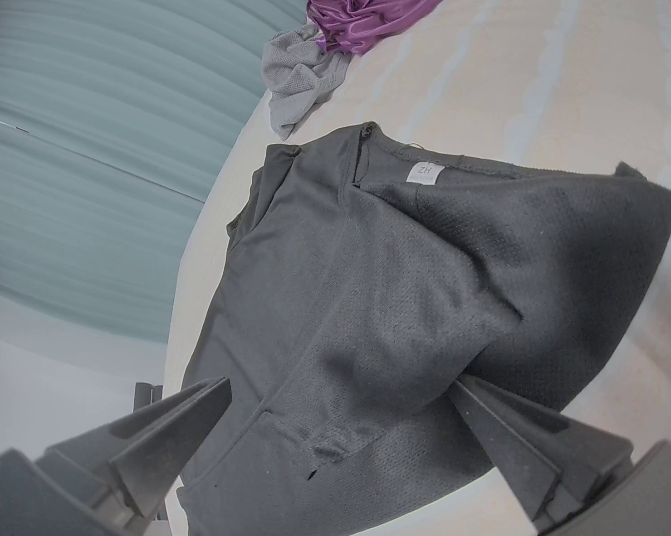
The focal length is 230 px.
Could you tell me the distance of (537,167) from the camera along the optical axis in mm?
81

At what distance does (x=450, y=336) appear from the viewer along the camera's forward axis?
7.9cm

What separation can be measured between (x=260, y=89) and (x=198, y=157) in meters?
0.570

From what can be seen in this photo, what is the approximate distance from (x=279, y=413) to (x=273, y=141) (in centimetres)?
43.6

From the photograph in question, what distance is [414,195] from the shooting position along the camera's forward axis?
0.104 metres

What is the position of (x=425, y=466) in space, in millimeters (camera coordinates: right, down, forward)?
(35, 76, 71)

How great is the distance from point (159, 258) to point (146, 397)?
1.199m

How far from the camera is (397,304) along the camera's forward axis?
0.098 m

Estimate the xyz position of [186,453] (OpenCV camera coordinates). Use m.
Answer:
(-0.049, 0.062, 0.057)

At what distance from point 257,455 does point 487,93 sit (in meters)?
0.300

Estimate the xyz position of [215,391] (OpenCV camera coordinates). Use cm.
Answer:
(-4.6, 4.7, 7.7)

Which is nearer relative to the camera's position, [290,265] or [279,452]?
[279,452]

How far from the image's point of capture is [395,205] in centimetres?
11.4

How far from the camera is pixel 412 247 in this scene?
0.099 m

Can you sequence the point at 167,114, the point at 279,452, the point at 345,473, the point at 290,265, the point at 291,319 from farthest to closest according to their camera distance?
the point at 167,114 > the point at 290,265 > the point at 291,319 > the point at 279,452 > the point at 345,473

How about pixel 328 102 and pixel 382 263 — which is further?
pixel 328 102

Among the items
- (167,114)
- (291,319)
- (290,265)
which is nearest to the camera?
(291,319)

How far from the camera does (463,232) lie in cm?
8.9

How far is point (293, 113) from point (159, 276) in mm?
1954

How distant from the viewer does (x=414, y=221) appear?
10.2cm

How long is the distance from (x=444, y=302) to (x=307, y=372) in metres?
0.086

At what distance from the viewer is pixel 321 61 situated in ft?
0.899

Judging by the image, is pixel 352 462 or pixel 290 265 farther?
pixel 290 265
